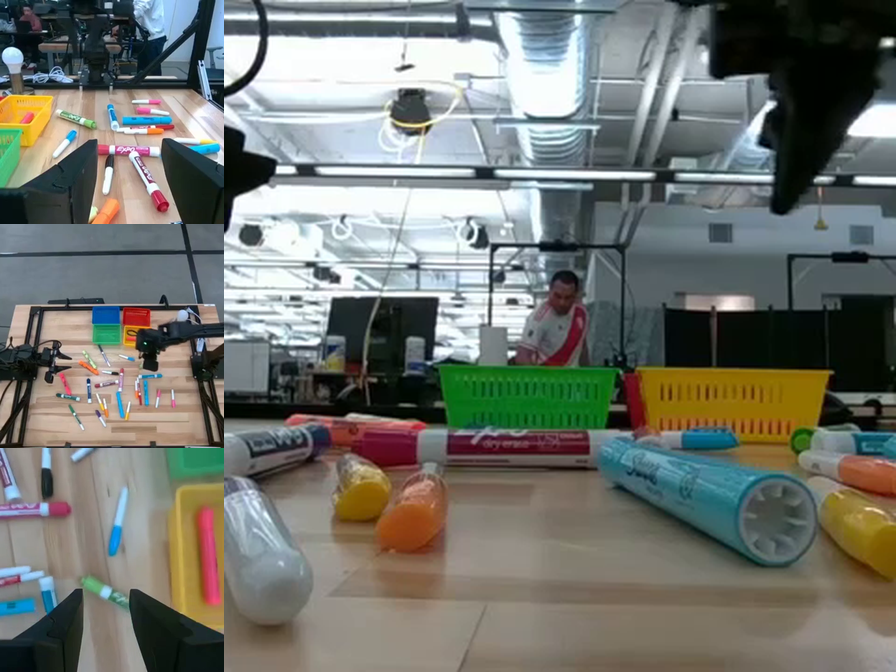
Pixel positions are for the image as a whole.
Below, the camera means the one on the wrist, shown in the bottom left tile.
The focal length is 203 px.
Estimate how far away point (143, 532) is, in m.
0.267
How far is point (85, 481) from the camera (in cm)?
26.7
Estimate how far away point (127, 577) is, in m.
0.268
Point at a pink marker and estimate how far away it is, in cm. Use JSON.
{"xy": [208, 553], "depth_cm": 24.8}
